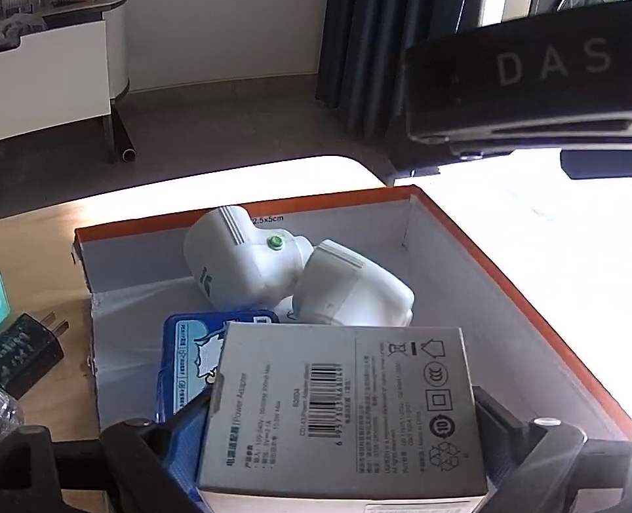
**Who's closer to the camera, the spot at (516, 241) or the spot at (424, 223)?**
The spot at (424, 223)

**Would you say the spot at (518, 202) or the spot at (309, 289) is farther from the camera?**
The spot at (518, 202)

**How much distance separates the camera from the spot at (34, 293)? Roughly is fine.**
Approximately 29 cm

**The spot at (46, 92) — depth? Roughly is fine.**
Approximately 93 cm

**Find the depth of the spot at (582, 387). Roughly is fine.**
Approximately 21 cm

